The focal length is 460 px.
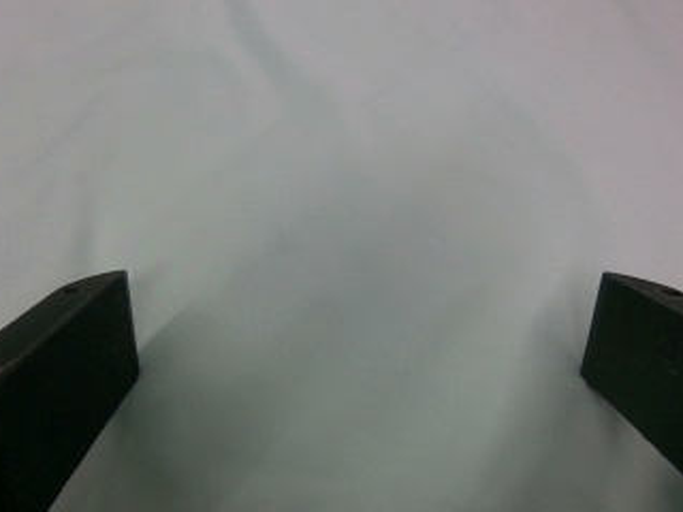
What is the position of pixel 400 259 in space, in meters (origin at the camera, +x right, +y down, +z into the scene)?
(0.014, 0.001, 0.113)

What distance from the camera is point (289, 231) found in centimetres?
11.5

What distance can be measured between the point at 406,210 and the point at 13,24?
5.39 inches

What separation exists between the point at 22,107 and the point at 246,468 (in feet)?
0.378

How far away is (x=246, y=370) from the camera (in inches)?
3.95

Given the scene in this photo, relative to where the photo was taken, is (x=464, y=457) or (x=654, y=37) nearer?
(x=464, y=457)

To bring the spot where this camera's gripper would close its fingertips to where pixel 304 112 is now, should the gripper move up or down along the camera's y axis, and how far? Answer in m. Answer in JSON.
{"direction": "up", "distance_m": 0.035}

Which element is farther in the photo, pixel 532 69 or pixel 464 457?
pixel 532 69

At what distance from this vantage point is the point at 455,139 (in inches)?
5.05

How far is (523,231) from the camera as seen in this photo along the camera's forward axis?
11.8 centimetres

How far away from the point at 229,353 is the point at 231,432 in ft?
0.055

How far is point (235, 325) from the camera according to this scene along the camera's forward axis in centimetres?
10.4

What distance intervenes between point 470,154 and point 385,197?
0.027 meters

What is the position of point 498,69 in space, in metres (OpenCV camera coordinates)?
(0.046, -0.055, 0.139)

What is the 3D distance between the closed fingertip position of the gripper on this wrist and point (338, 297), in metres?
0.014

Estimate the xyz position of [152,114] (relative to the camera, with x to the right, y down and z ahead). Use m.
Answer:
(-0.052, -0.039, 0.126)

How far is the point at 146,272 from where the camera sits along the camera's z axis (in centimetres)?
10.9

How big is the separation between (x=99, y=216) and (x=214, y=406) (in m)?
0.057

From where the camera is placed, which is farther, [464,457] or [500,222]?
[500,222]

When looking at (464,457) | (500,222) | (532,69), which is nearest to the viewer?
(464,457)

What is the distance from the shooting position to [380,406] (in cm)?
9.9

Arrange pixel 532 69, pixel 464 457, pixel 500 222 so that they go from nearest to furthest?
1. pixel 464 457
2. pixel 500 222
3. pixel 532 69

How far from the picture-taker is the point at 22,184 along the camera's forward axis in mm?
114

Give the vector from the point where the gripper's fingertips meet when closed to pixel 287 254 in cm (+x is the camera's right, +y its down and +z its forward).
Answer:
(-1.2, 0.4, 0.4)

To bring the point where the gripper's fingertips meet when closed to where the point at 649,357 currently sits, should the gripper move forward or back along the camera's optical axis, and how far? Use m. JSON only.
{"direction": "back", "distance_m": 0.033}

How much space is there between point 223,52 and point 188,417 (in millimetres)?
105

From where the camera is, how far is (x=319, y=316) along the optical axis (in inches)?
4.18
